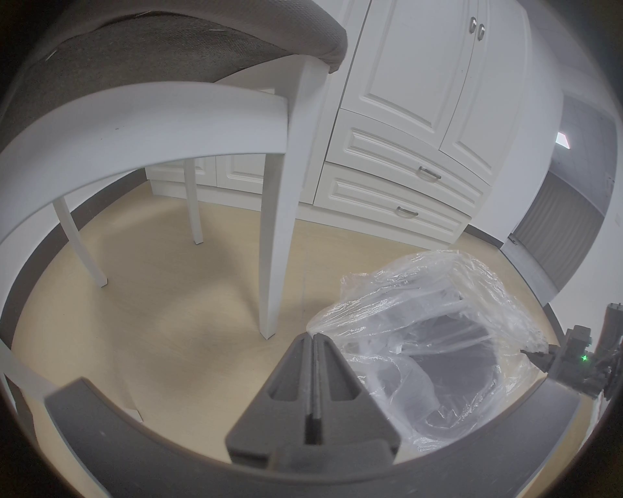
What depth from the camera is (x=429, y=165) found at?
1.655 feet

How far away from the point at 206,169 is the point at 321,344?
72.2cm

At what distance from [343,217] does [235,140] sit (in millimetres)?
653

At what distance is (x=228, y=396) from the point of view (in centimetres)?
22.0

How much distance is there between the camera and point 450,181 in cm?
53.0

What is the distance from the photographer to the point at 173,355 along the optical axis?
0.778ft

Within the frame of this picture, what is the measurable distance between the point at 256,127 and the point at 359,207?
0.626 meters

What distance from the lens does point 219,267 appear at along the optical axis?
16.90 inches

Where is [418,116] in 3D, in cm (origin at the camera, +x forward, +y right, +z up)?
(40.7, 36.1, 44.7)

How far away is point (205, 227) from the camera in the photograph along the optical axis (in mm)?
535

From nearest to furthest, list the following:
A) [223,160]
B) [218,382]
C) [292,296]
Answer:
[218,382] → [292,296] → [223,160]

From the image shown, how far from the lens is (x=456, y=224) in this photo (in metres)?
0.664

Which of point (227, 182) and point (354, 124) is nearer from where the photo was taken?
point (354, 124)

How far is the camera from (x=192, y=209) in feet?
1.287

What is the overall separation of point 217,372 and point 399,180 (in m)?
0.769

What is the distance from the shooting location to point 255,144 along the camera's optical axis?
0.089 metres

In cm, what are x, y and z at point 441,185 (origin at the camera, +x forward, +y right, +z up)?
(54.7, 52.8, 26.0)

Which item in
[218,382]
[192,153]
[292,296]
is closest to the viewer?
[192,153]

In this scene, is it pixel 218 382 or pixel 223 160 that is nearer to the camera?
pixel 218 382

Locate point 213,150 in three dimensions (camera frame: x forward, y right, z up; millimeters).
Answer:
(72, -51, 52)

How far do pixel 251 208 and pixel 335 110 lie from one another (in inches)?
19.27

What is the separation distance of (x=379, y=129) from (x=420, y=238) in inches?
21.53

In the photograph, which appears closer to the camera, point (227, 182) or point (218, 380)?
point (218, 380)
